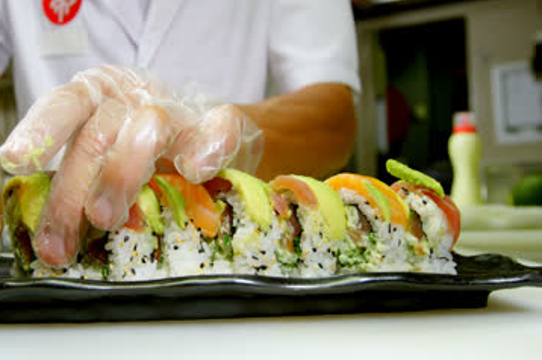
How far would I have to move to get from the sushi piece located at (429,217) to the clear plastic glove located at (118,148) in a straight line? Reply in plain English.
The straight-line distance between the sushi piece located at (429,217) and the clear plastic glove located at (118,148) is 15.0 cm.

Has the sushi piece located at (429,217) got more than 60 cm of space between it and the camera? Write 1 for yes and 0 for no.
0

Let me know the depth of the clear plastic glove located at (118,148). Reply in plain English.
The z-distance from the camera to the clear plastic glove located at (118,148) is 37.3 cm.

